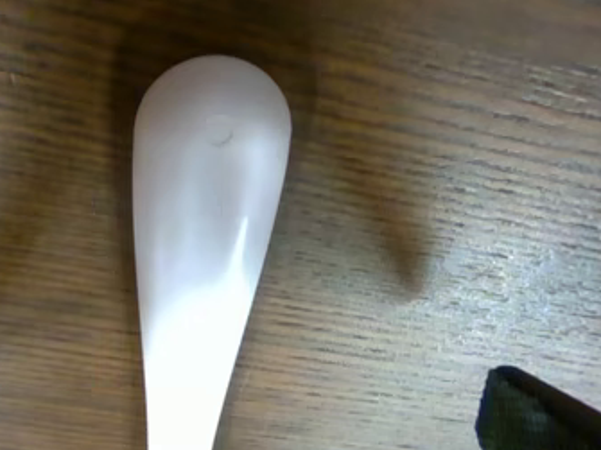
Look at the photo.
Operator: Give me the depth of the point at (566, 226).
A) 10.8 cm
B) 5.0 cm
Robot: A) 10.8 cm
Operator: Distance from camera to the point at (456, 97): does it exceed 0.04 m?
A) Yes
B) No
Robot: A) Yes
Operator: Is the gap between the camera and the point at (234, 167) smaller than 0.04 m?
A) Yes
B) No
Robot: B) No
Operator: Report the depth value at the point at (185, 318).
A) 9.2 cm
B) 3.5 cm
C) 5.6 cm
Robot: A) 9.2 cm
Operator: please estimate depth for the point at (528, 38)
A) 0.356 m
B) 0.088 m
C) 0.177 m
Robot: B) 0.088 m
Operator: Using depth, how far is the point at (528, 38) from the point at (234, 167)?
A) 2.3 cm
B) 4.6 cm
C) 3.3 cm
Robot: B) 4.6 cm
